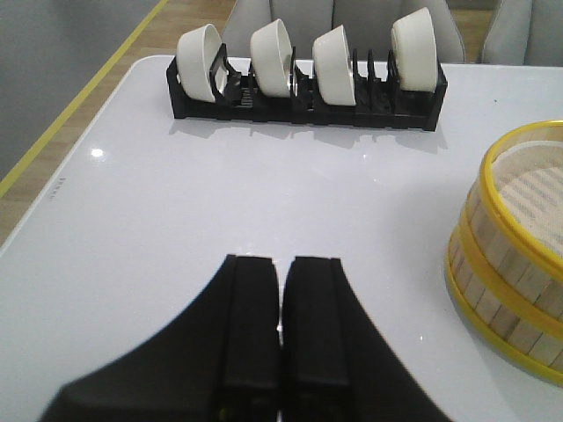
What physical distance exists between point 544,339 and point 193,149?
46.6 centimetres

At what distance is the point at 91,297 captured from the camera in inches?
17.08

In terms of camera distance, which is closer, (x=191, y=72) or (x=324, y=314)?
(x=324, y=314)

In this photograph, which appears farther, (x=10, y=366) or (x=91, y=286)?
(x=91, y=286)

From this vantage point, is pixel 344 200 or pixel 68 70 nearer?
pixel 344 200

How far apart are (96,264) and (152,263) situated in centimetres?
5.9

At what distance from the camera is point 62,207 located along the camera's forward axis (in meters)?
0.53

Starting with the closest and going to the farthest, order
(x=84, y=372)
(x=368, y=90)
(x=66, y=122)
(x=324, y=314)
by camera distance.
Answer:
(x=324, y=314) < (x=84, y=372) < (x=368, y=90) < (x=66, y=122)

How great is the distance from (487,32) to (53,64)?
1.91 m

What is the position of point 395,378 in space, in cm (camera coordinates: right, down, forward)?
(1.9, 3.2, 7.4)

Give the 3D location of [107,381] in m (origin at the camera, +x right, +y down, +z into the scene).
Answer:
(-0.026, 0.028, 0.064)

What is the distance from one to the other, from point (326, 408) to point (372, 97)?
0.64m

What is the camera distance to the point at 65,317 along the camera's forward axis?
0.42 meters

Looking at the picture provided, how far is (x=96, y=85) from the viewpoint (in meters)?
2.33

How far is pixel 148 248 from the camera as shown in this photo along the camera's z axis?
1.579 feet

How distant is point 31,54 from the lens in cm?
188.4

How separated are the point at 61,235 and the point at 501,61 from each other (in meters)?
0.84

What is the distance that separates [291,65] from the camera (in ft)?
2.23

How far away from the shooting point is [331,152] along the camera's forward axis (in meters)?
0.61

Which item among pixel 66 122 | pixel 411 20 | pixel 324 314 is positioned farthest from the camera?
pixel 66 122

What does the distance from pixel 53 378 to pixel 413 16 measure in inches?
23.70

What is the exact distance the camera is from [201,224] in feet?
1.67

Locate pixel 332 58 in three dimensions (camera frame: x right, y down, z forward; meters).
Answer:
(0.069, -0.185, 0.603)
